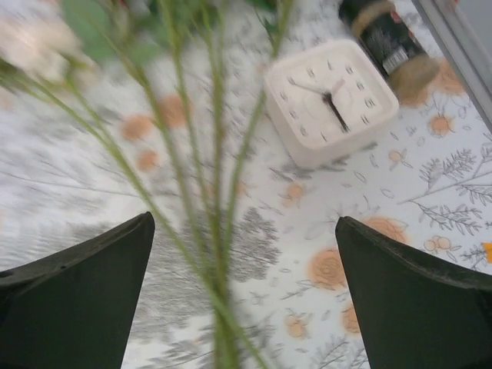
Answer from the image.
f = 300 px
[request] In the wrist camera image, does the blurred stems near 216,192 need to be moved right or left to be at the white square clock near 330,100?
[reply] right
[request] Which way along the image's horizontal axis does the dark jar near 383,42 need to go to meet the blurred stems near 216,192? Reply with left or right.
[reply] left
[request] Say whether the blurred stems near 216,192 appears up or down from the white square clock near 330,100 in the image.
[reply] down
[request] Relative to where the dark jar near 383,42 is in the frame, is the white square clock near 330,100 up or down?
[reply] down
